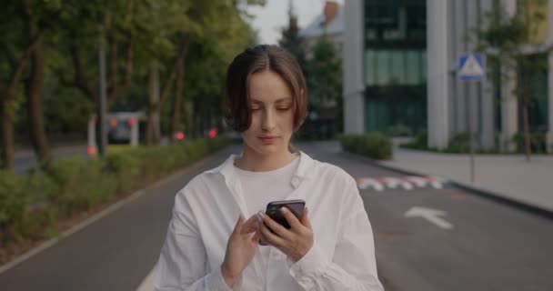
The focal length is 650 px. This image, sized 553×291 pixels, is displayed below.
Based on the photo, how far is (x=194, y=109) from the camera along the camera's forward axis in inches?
1585

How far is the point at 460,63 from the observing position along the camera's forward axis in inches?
604

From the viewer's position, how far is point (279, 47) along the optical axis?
6.99ft

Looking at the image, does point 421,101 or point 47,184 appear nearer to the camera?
point 47,184

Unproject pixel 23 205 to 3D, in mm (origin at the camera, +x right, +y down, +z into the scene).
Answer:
(-3243, 774, 8375)

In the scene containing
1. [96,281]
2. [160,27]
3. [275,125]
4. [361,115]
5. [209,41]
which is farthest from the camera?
[361,115]

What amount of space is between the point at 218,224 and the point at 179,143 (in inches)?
923

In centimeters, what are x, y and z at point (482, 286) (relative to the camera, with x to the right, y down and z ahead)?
(186, 128, 591)

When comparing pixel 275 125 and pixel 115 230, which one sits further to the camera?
pixel 115 230

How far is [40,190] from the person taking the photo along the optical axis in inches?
366

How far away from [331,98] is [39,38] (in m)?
58.2

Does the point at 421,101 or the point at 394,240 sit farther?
the point at 421,101

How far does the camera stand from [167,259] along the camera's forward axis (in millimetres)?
2109

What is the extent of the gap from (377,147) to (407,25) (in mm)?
29599

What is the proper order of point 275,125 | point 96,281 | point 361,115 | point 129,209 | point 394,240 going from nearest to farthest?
point 275,125
point 96,281
point 394,240
point 129,209
point 361,115

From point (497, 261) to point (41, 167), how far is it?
22.7 feet

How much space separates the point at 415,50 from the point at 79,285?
49943mm

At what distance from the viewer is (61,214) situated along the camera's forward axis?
35.2 feet

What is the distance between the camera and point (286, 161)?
2148mm

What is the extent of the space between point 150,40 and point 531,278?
1205 cm

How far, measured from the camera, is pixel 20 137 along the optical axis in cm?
5769

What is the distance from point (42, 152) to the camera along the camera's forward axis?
42.3 ft

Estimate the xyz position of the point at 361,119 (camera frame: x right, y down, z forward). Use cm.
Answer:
(639, -195, 4912)
